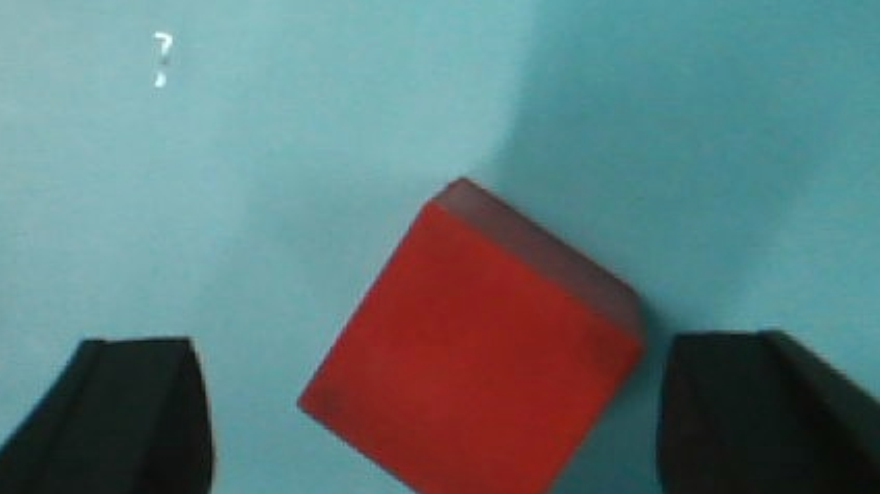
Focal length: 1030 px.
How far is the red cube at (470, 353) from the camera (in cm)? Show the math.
Physical span: about 3.5 cm
Edge pixels: (373, 286), (588, 435)
Span in pixels = sqrt((588 - 373)^2 + (435 - 286)^2) = 262 px
Distance from the camera = focal length * physical span / span in pixels = 1030 * 3.5 / 262 = 13.8 cm
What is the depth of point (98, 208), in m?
0.190
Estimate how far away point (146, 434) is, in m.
0.093
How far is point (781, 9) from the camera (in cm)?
16.8
